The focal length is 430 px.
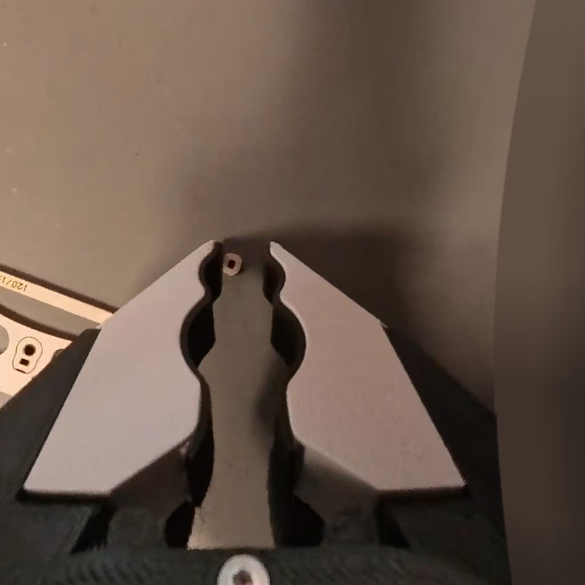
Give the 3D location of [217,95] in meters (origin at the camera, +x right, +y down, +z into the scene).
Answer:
(-0.029, -0.073, 0.156)

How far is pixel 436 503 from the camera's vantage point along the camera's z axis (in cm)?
6.6

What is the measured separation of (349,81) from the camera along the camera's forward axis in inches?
6.34

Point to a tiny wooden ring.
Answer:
(231, 264)

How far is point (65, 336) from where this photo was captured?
0.145 metres

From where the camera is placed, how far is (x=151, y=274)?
15.0cm

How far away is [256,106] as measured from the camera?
0.157 m

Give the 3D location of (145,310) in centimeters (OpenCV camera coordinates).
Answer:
(-3.6, 0.4, 9.8)

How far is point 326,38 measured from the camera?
161 millimetres

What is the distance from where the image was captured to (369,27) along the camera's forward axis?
0.163 m

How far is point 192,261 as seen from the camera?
11.8 centimetres
